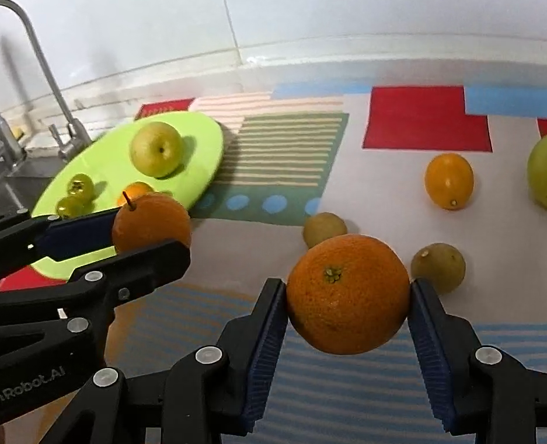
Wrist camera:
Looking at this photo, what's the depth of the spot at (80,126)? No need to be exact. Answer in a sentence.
The distance from the camera to the spot at (80,126) is 0.41 m.
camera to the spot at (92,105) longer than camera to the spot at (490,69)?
Yes.
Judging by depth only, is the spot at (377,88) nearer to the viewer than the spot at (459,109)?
No.
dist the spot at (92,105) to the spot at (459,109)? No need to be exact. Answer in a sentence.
The distance from the spot at (92,105) to the spot at (459,109) is 0.50 m.
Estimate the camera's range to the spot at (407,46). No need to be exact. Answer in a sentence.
The distance between the lens and the spot at (407,46) is 0.29 m.
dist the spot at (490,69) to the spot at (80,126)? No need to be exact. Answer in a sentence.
Taking depth into account, the spot at (490,69) and the spot at (80,126) are 0.48 m apart.
